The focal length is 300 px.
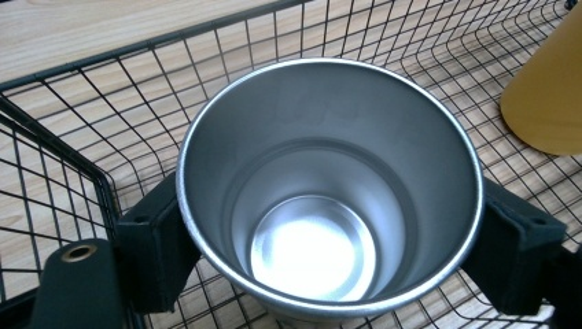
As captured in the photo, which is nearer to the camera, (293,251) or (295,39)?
(293,251)

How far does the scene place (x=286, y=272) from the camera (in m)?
0.106

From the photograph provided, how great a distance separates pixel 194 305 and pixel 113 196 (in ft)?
0.244

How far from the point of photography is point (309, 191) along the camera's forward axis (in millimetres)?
116

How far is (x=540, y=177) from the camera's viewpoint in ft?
0.565

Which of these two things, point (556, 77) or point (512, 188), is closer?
point (556, 77)

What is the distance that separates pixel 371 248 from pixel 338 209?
19mm

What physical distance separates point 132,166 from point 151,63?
0.078m

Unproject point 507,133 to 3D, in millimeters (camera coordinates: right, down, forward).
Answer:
(134, -20, 184)

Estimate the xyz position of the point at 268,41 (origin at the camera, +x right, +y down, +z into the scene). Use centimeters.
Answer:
(-1.6, -8.8, 21.2)

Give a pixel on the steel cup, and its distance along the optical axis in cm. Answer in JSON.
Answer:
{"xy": [330, 185], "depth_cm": 11.2}

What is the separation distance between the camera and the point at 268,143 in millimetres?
96

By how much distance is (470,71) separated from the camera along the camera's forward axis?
20.4cm

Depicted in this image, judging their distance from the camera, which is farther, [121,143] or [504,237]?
[121,143]

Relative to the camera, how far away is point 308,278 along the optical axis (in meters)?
0.105

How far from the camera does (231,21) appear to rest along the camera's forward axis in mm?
118

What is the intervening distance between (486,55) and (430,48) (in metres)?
0.041

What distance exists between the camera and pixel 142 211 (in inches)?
2.58
